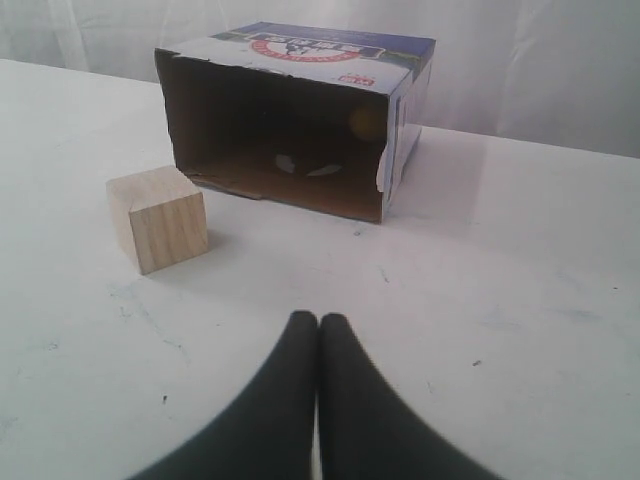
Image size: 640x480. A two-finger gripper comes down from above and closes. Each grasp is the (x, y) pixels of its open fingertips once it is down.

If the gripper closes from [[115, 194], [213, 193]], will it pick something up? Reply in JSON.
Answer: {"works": false, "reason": "slips"}

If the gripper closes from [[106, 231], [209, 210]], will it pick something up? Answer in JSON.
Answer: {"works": true}

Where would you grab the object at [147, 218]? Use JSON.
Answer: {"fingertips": [[104, 216], [212, 218]]}

